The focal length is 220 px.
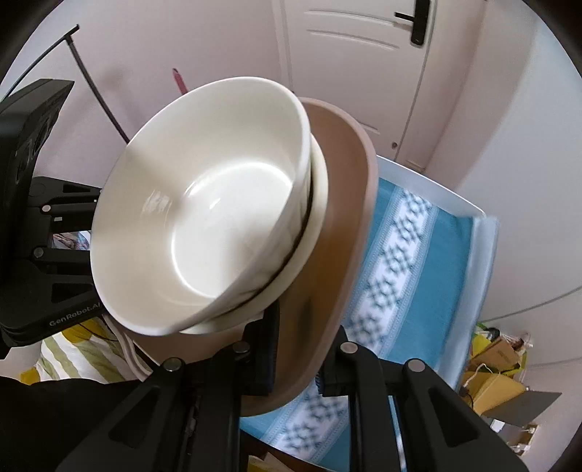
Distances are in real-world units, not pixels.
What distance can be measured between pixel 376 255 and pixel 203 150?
0.219 m

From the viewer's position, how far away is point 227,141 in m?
0.123

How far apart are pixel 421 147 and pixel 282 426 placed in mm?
1335

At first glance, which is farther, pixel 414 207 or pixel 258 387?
pixel 414 207

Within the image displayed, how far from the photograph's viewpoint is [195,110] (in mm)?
104

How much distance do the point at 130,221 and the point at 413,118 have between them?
4.106 feet

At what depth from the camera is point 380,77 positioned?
2.649 ft

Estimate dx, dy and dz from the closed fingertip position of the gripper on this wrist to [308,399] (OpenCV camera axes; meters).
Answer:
(0.018, 0.130, 0.068)

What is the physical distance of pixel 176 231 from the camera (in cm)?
13.4

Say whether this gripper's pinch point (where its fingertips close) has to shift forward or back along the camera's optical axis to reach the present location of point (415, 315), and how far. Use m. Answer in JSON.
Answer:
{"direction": "forward", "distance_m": 0.092}

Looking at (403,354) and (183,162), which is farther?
(403,354)

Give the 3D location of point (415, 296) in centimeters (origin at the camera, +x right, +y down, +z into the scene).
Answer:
(14.8, 6.1, 23.0)

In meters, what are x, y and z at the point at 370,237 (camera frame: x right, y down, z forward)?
(0.100, -0.009, 0.266)

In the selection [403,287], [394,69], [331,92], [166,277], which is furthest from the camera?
[331,92]

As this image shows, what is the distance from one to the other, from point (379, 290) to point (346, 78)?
1180 mm

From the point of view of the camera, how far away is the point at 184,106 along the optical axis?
10.1 cm

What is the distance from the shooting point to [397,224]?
0.881 ft

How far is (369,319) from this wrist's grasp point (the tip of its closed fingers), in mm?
139

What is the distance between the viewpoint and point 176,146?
11.6cm

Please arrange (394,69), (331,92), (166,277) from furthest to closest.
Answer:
(331,92), (394,69), (166,277)

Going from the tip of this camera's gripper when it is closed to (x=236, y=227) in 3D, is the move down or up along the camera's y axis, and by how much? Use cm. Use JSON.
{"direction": "up", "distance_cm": 4.6}

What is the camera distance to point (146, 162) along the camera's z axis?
110 millimetres

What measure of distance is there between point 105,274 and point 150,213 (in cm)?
5.5

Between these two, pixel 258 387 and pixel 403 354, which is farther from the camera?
pixel 403 354

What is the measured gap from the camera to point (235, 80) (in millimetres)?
90

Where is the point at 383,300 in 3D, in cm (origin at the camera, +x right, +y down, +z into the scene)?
(10.6, 6.4, 23.4)

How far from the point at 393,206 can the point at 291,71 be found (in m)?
1.252
